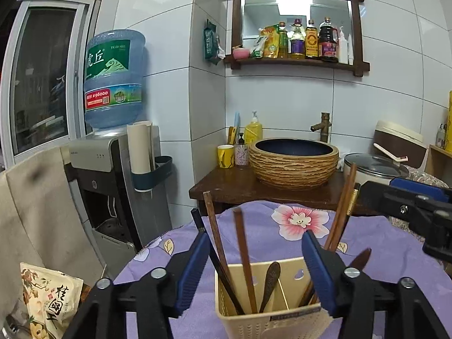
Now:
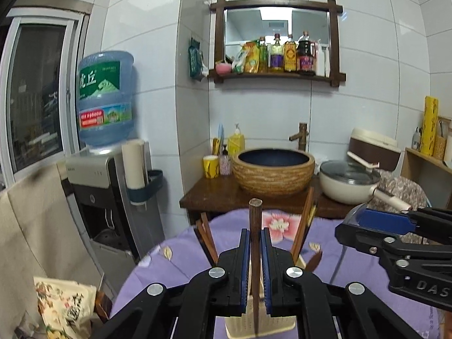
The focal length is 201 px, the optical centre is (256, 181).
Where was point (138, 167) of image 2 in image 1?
[144, 151]
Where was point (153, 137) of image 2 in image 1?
[163, 122]
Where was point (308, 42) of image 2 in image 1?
[330, 28]
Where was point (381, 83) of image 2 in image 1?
[405, 75]
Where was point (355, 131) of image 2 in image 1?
[380, 123]
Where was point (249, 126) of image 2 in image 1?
[267, 115]
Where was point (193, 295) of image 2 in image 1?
on the gripper
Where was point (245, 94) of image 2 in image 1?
[264, 81]
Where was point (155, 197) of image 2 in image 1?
[163, 186]
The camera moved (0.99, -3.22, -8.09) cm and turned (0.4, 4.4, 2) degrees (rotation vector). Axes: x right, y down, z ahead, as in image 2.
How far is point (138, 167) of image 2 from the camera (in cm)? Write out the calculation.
In image 1: (144, 151)
Lens distortion: too large to triangulate
Depth ≈ 62.4 cm
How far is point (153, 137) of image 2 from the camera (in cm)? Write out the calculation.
In image 1: (163, 122)
Lens distortion: too large to triangulate
Depth ≈ 79.4 cm
